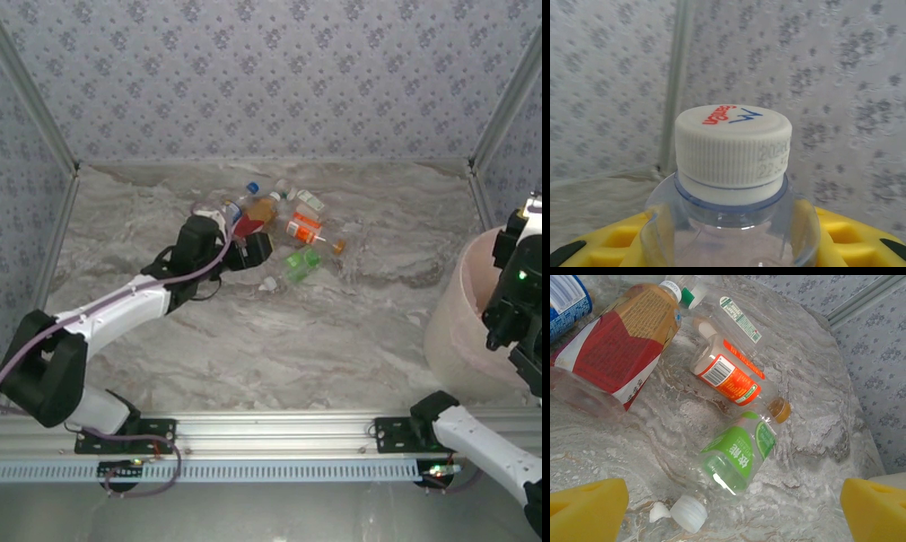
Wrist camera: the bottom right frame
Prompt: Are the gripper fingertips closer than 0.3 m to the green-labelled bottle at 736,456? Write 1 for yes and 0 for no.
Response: 1

